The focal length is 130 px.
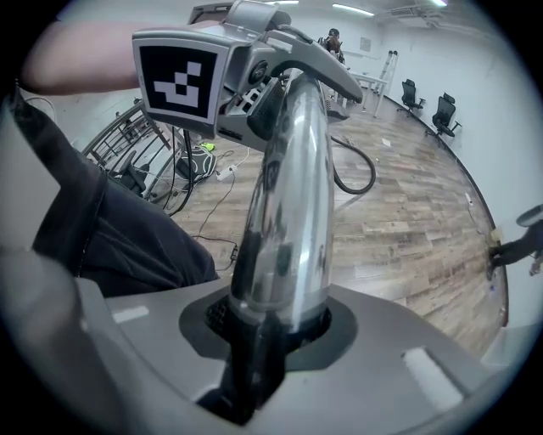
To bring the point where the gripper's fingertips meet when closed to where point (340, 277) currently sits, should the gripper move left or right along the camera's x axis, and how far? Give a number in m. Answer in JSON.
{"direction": "right", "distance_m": 0.446}

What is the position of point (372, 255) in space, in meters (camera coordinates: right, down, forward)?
(0.707, 0.285, 0.742)

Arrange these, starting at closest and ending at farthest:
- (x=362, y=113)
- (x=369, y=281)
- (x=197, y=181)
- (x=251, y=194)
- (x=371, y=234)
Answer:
(x=369, y=281), (x=371, y=234), (x=251, y=194), (x=197, y=181), (x=362, y=113)

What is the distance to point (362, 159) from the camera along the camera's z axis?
1.19 meters

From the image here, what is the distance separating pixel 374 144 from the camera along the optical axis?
1.32 m

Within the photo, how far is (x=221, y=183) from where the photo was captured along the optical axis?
3.969ft

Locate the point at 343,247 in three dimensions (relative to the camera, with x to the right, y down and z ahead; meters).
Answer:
(0.490, 0.227, 0.802)

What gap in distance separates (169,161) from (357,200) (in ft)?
7.80

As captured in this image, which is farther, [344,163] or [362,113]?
[362,113]

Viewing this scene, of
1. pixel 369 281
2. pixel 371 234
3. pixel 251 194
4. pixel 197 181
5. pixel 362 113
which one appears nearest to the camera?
pixel 369 281

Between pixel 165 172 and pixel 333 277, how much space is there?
2212 millimetres

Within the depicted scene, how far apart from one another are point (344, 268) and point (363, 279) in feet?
0.50

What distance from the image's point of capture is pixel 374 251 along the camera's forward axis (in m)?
0.75

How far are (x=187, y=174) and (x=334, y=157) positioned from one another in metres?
1.54

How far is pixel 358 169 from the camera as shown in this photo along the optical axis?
3.673ft

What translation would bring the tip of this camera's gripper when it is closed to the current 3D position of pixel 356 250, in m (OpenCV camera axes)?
(0.594, 0.193, 0.672)

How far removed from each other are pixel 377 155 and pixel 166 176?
8.681ft

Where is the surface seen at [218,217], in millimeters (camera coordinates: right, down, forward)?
(-437, 22, 1026)

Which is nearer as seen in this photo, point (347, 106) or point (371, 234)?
point (371, 234)

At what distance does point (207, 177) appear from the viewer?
1.28 metres

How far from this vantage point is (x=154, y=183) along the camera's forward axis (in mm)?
1340

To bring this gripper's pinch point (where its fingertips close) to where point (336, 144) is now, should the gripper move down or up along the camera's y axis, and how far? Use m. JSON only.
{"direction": "up", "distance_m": 0.896}

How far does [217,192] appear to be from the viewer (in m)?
1.16

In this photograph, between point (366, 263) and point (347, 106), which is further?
point (347, 106)

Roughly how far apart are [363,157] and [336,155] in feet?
1.08

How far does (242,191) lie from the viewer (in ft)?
3.69

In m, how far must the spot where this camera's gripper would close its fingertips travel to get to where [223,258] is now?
0.86
